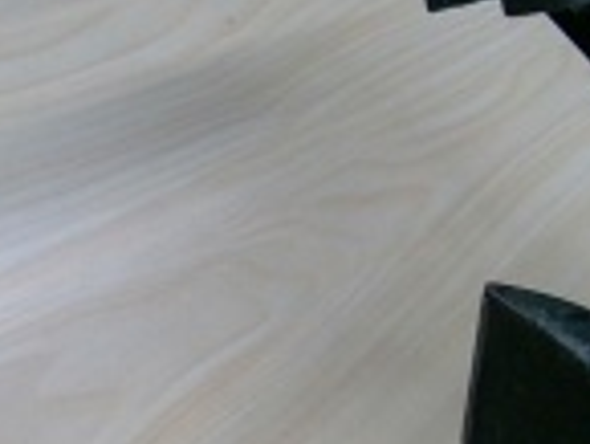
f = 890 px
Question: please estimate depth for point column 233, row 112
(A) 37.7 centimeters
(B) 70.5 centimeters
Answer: A

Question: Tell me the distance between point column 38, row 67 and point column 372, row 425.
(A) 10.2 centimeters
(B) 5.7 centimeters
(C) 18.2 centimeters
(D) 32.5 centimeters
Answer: C

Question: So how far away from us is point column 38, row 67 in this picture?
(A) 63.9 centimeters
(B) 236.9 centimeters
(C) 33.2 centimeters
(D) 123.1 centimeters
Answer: C

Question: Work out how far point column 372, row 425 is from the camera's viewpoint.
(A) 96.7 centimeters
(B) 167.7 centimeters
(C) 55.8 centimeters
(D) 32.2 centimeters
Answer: D

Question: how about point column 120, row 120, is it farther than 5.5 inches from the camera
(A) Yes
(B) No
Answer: A

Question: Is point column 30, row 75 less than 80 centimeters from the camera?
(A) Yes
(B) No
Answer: A

